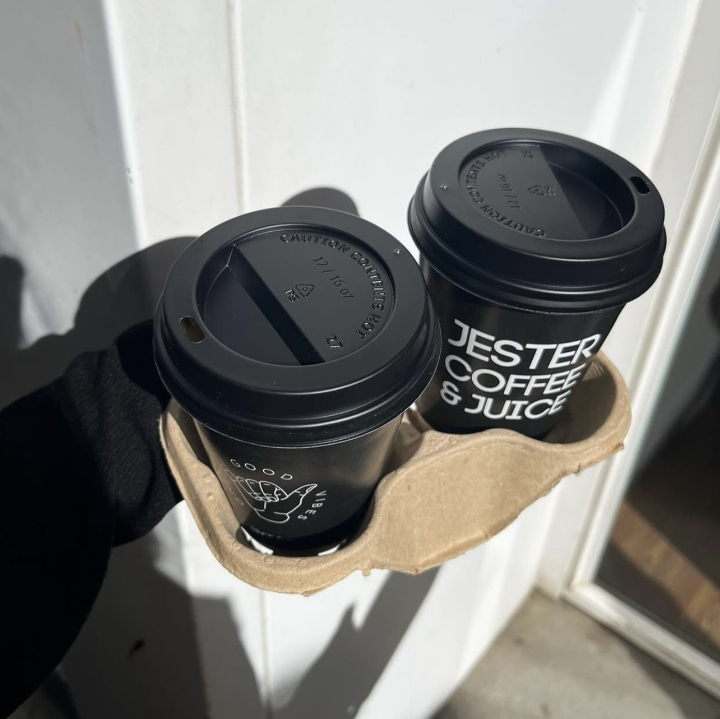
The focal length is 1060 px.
Operator: Which object, the black coffee cup with lid @ (295,362) or the cardboard cup holder, has more distance to the camera? Reply in plain English.
Robot: The cardboard cup holder, by depth.
Operator: For my lab report, what is the width of the black coffee cup with lid @ (295,362) in centimetres? Reply in plain English.
Robot: Around 9 centimetres, I'd say.
